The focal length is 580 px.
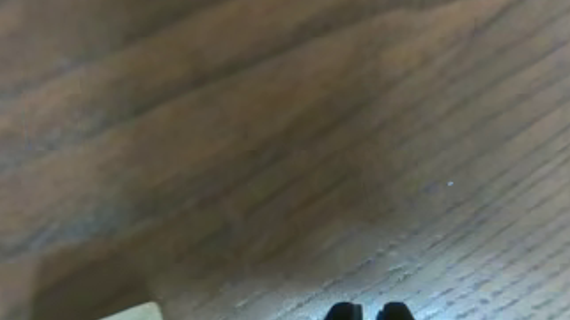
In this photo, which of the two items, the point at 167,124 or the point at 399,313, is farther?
the point at 167,124

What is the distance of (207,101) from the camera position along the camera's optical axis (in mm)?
124

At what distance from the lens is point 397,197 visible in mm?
124

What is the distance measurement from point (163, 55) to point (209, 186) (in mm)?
29

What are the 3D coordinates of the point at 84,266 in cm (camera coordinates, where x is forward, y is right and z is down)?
(12.8, -4.1, 2.2)

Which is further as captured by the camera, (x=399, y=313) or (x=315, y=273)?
(x=315, y=273)

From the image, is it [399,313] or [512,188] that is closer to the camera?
[399,313]

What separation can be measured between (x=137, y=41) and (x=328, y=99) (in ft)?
0.137

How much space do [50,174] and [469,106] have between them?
0.295 feet

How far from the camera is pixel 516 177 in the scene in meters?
0.122

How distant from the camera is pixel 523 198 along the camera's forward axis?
12.3cm

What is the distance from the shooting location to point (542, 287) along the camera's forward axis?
0.406ft

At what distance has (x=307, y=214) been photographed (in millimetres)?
125

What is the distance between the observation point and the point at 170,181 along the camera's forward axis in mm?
126

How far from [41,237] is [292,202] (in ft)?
0.172

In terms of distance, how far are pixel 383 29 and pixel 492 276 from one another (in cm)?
6.0

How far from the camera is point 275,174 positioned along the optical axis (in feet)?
0.409

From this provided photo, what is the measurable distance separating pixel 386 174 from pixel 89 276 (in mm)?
66

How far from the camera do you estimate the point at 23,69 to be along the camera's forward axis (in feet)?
0.412

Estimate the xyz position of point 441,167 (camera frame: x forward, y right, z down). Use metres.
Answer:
(0.123, 0.034, 0.002)

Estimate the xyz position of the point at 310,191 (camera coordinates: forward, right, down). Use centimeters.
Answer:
(12.5, 0.6, 0.7)
